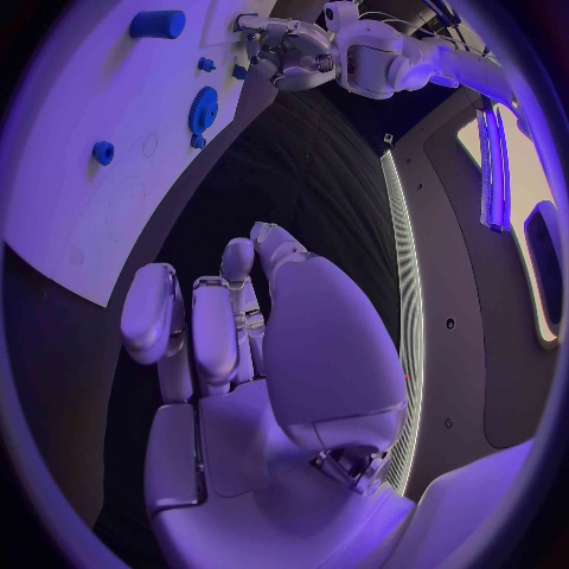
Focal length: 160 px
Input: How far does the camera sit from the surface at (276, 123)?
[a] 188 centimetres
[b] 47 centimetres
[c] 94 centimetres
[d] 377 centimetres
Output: [c] 94 centimetres
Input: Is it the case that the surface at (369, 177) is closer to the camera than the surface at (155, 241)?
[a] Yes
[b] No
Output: [b] No
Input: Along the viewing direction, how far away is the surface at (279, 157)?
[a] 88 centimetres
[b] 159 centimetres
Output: [a] 88 centimetres
